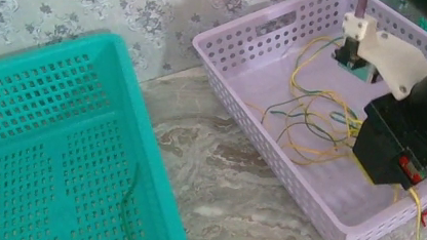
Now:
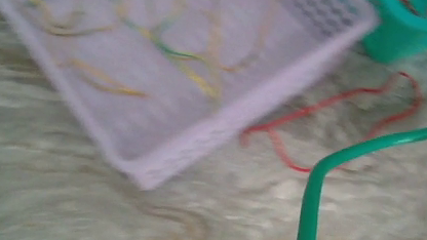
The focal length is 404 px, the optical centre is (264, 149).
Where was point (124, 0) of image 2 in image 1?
[312, 109]
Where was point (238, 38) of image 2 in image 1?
hidden
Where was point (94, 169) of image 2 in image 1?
[299, 239]
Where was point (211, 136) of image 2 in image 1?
[401, 214]
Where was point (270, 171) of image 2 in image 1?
out of view
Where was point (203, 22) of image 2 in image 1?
hidden
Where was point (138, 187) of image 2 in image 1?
out of view
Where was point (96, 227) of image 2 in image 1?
out of view
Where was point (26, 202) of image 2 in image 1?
out of view
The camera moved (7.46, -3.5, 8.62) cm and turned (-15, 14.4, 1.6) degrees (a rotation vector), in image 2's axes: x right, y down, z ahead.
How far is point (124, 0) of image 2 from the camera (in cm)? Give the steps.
Match in image 1: (312, 109)
Lens distortion: small
Corrected for the turn = (312, 109) rotated by (15, -14.4, -1.6) degrees = (206, -4)
Disparity in x = 206 - 124 = 82 px
Pixels from centre = 206 - 264 = -58 px
Depth = (focal length * move right - pixels from centre * move ahead) / disparity = (404 * 7.46 - (-58) * 8.62) / 82 = (3013.84 - (-499.96)) / 82 = 3513.8 / 82 = 42.9 cm
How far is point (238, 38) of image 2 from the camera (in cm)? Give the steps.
Match in image 1: hidden, so can't triangulate
Estimated depth ≈ 41.8 cm
